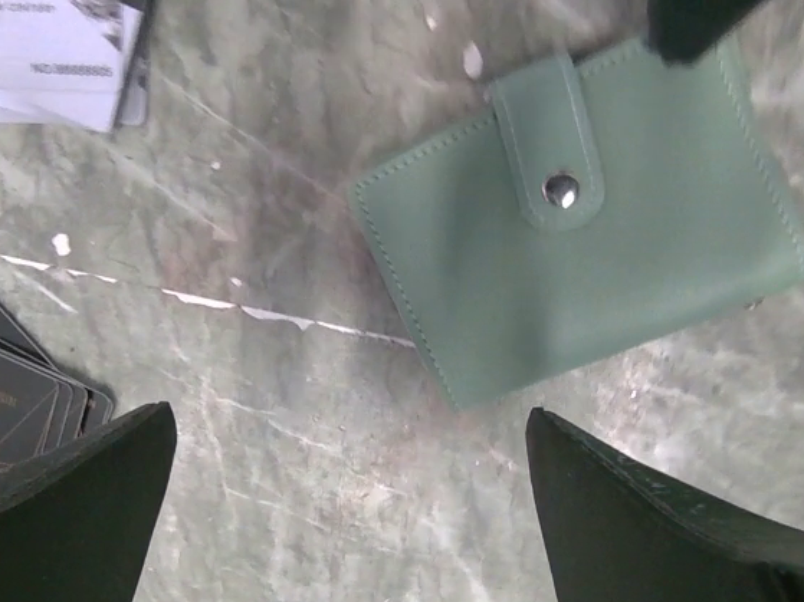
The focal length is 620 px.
In a per-half count of items, which half's total, right or left, does the sage-green card holder at [580, 223] add to? Answer in JSON. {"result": "right"}
If this photo were rotated 90 degrees clockwise, would the sage-green card holder at [580, 223] end up nearer the top or bottom? Answer in JSON. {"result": "bottom"}
